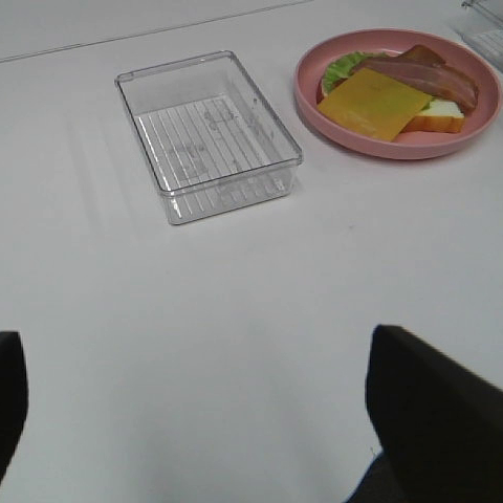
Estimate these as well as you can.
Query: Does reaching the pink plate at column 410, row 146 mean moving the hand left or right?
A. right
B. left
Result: A. right
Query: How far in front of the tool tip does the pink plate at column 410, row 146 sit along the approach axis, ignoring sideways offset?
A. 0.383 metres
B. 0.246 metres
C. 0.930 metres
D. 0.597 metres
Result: A. 0.383 metres
